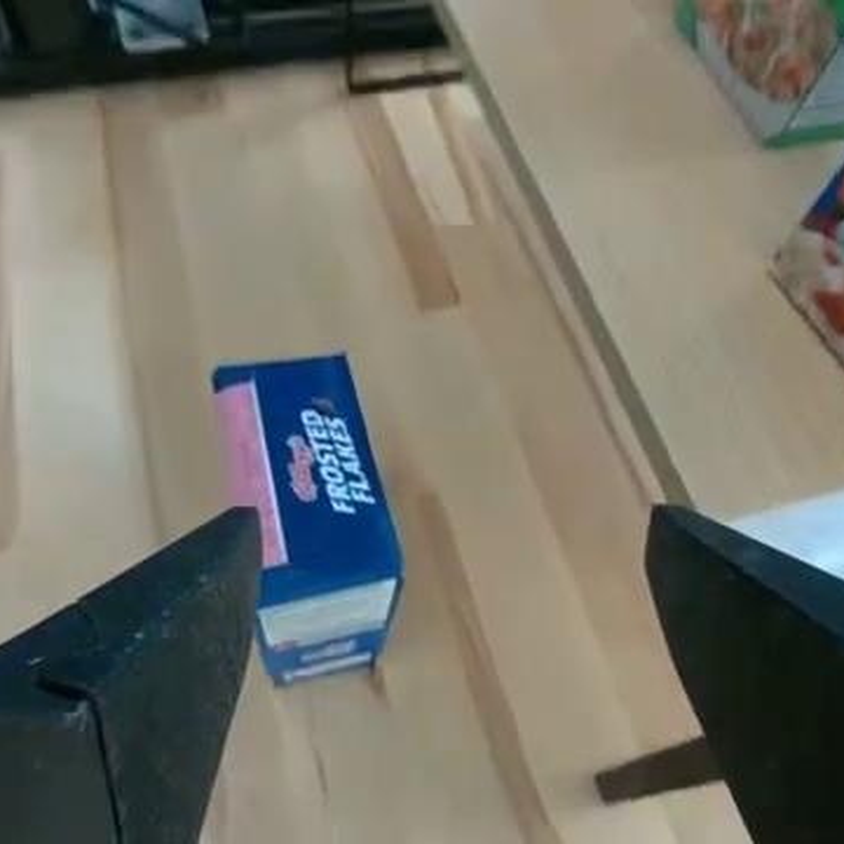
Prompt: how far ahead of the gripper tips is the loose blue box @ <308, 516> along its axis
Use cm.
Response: 8.2

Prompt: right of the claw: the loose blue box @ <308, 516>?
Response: No

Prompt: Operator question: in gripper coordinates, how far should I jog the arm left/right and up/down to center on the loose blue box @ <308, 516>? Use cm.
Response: 3.4 left; 3.9 down

